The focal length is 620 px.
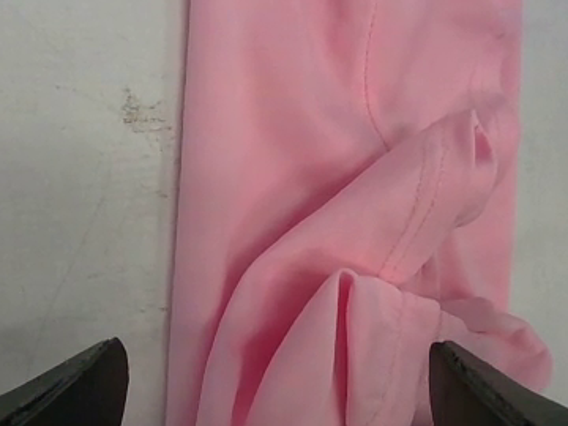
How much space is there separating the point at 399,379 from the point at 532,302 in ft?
0.68

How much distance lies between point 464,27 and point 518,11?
10.0cm

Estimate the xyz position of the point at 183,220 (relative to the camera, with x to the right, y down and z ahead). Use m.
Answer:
(-0.036, 0.003, 0.224)

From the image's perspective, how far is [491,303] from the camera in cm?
31.5

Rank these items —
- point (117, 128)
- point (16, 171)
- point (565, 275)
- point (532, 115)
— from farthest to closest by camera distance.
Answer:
point (565, 275)
point (532, 115)
point (117, 128)
point (16, 171)

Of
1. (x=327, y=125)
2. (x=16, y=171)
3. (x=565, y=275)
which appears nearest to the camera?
(x=16, y=171)

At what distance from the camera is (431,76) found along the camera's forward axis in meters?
0.30

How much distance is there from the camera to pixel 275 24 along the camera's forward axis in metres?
0.25

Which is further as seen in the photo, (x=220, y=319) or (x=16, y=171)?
(x=220, y=319)

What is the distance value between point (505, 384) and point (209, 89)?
0.16 meters

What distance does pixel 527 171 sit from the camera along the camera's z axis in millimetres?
392

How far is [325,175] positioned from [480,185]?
6.0cm

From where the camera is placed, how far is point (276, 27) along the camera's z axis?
9.87 inches

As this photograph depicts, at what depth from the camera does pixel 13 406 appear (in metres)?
0.10

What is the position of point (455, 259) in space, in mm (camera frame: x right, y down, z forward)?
(87, 24, 313)

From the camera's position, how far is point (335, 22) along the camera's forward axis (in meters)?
0.26

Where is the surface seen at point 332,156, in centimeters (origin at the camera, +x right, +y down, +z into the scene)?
(1.9, -2.2, 25.3)

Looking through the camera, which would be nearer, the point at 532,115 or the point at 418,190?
the point at 418,190

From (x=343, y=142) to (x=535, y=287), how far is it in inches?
8.40

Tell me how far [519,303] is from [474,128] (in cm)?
18.4

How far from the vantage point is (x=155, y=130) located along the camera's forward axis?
219 millimetres

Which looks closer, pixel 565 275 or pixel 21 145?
pixel 21 145

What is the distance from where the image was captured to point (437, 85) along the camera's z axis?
29.7 centimetres
